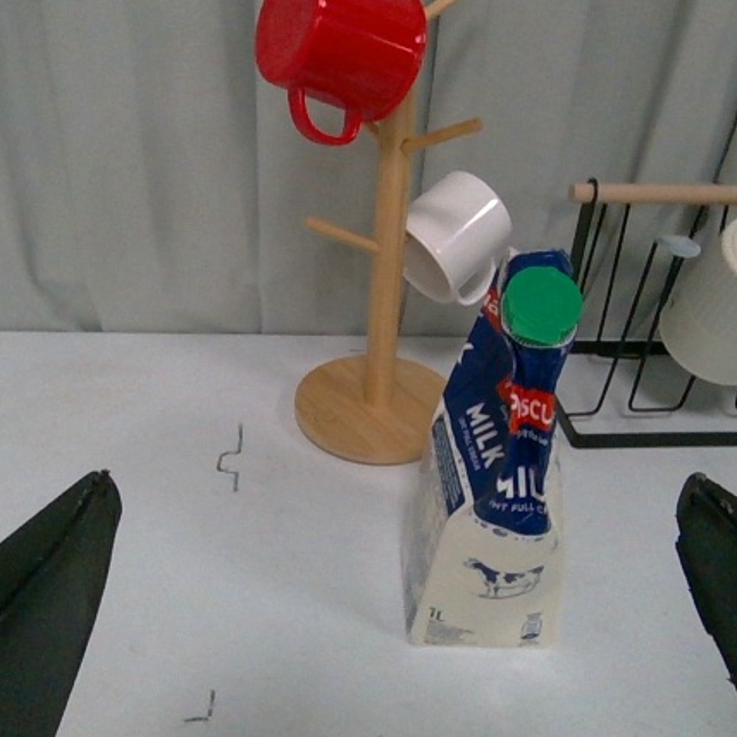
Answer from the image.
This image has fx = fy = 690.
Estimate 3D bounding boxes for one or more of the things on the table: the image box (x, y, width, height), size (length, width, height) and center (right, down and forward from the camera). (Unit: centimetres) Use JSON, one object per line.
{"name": "milk carton", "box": [403, 251, 177, 396], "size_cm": [10.3, 6.2, 20.9], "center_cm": [4.9, 4.9, 33.6]}

